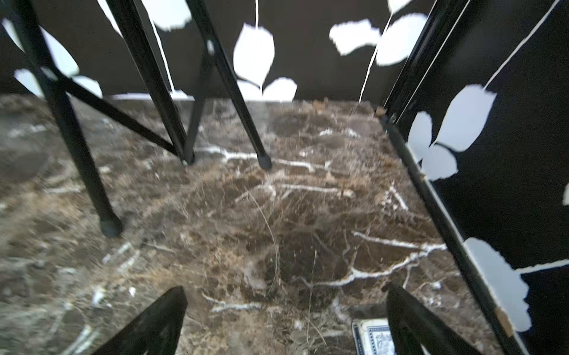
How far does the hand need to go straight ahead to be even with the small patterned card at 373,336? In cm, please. 4.2 cm
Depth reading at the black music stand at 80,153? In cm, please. 17.2 cm
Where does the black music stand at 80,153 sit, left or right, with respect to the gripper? left
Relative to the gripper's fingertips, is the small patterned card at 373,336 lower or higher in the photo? lower
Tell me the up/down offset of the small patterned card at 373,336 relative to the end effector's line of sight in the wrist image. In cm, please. down: 11.1 cm
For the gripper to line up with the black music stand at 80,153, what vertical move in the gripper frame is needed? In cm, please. up: 3.2 cm
